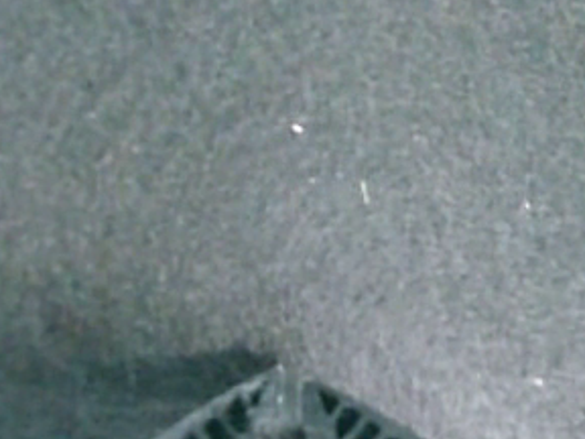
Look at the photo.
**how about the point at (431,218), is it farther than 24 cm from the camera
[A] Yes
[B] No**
B

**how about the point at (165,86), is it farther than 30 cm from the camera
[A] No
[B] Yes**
A

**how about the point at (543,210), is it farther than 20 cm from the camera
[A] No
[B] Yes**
A

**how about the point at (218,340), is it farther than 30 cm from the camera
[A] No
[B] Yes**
A

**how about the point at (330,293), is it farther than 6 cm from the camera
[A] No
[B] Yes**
B

